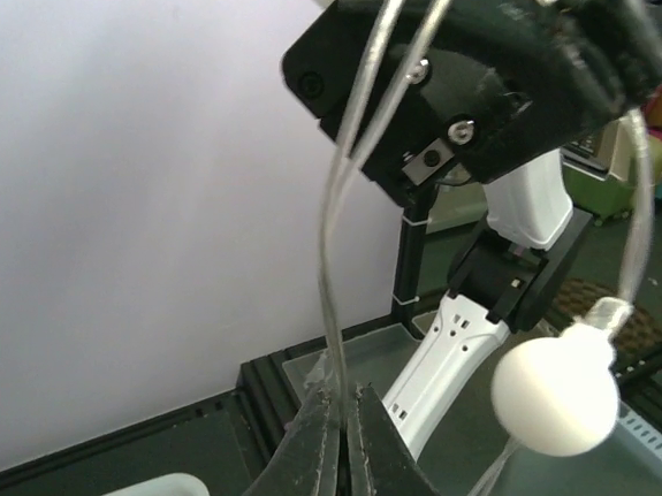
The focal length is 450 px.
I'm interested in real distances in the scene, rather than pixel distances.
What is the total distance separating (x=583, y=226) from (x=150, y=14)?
17.70 inches

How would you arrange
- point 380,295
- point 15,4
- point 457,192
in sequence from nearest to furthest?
point 15,4 < point 380,295 < point 457,192

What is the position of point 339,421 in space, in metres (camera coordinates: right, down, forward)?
(0.001, 0.029, 0.076)

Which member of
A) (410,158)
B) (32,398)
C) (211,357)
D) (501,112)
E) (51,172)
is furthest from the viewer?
(211,357)

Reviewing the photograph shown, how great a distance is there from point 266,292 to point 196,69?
32.7 cm

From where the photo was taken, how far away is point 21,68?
414mm

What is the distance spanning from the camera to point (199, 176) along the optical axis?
54.2cm

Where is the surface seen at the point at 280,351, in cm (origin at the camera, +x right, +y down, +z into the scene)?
(-8.3, 17.0, 74.5)

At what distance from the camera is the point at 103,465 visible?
1.929ft

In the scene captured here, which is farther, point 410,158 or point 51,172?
point 51,172

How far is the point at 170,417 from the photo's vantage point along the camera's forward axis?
67.7 centimetres

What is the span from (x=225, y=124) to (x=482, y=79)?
0.452m

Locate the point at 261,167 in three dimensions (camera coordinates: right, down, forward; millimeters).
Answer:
(-86, -101, 572)

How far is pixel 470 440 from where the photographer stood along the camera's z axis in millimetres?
619

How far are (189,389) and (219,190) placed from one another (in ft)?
1.108

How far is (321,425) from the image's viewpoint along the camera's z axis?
72mm

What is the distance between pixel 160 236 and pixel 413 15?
52.4 cm

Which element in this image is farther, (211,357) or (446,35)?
(211,357)

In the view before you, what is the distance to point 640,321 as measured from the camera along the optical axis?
99.1 centimetres

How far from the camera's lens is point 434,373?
421 mm

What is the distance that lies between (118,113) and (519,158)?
468 millimetres

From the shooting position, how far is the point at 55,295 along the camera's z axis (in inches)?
21.10

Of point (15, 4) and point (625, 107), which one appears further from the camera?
point (15, 4)
